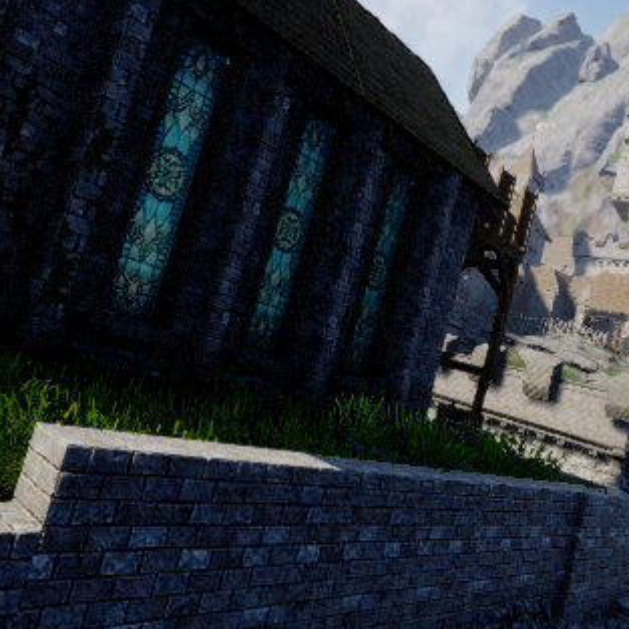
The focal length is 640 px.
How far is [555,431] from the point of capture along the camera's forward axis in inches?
1395

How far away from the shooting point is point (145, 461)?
193 inches

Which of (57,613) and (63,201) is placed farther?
(63,201)

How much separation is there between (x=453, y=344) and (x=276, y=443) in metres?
32.0

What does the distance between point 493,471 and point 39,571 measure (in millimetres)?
8675

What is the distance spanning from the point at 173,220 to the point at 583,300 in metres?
79.5

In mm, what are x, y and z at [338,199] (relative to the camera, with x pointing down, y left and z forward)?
(-2337, -413, 12822)

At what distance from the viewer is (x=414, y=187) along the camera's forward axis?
49.1 ft

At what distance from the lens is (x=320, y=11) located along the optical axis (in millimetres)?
12534

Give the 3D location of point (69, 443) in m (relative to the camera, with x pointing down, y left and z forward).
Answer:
(0.88, 1.73, 4.40)

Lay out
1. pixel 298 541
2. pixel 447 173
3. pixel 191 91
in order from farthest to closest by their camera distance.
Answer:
pixel 447 173 > pixel 191 91 > pixel 298 541

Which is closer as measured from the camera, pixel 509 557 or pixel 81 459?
pixel 81 459

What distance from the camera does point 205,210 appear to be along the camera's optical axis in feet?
33.5

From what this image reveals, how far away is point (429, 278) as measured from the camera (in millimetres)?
15328

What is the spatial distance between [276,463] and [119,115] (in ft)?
17.8

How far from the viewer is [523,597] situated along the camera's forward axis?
10867mm

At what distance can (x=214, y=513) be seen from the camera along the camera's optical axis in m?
5.54

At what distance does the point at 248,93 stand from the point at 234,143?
0.91 m

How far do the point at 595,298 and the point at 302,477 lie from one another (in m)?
82.5

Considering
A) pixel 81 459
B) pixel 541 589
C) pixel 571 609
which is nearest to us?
pixel 81 459

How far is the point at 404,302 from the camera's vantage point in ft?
49.8

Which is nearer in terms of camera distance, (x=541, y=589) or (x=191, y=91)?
(x=191, y=91)

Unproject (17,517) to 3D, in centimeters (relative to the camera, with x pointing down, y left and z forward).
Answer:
(140, 210, 441)
